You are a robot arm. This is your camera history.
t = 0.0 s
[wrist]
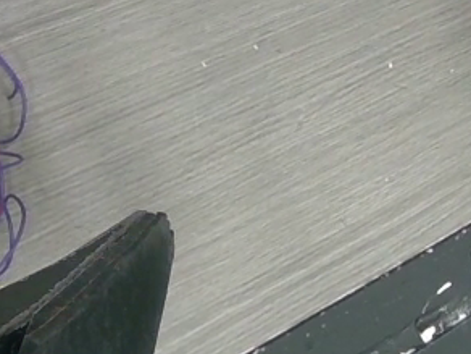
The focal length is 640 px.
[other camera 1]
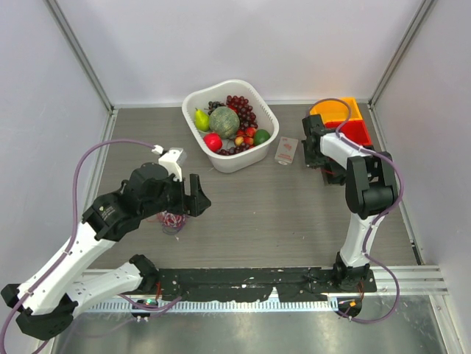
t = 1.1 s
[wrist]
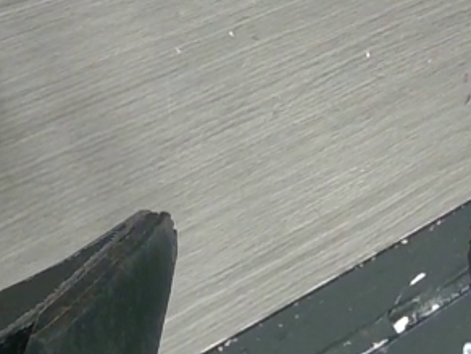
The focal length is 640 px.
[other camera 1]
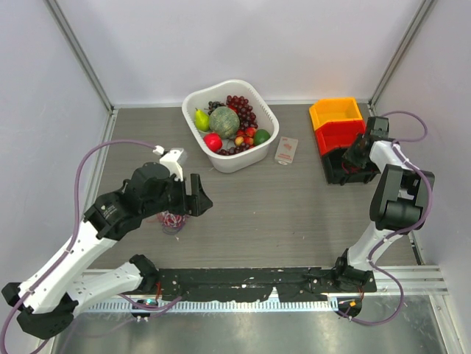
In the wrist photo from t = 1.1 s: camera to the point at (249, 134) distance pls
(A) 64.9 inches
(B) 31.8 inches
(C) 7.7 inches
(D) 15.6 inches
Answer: (D)
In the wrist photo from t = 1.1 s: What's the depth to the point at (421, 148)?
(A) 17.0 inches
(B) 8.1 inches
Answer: (A)
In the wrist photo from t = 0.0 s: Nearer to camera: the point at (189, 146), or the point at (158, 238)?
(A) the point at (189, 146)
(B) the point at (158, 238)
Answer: (B)
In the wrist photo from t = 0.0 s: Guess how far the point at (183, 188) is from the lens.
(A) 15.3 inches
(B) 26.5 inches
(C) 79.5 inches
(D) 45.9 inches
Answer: (A)
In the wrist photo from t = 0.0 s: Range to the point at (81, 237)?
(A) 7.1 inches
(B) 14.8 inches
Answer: (B)
